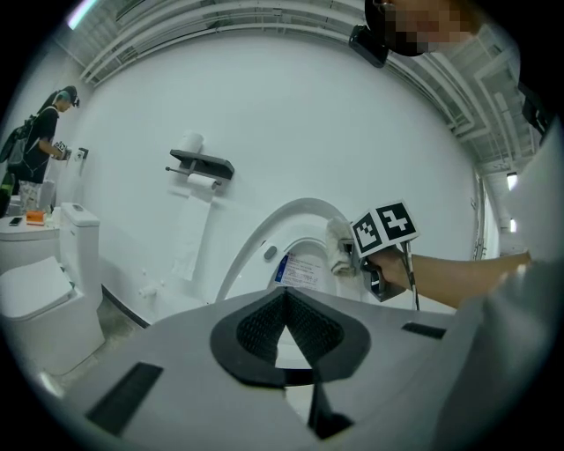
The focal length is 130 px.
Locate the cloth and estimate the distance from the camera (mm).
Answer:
(339, 248), 316 mm

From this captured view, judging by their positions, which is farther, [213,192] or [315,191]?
[315,191]

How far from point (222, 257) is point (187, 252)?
0.479 feet

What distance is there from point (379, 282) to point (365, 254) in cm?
6.9

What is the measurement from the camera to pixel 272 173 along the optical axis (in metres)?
0.531

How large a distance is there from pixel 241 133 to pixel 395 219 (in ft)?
2.128

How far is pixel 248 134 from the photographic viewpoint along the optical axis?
1.710ft

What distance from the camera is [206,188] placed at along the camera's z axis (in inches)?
16.93

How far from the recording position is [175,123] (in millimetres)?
490

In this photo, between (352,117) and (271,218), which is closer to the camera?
(271,218)

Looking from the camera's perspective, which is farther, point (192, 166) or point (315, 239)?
point (192, 166)

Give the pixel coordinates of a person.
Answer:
(34, 145)

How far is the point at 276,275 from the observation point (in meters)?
0.359

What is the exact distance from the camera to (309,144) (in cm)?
54.2

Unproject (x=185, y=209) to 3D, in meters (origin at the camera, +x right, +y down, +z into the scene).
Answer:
(-0.387, -0.064, 0.460)

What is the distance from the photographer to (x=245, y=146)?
0.522m

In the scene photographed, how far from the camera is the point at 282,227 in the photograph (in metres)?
0.385

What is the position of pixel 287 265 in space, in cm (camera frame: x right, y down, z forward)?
(1.4, 11.6, 37.1)

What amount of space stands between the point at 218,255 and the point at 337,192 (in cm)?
57.5
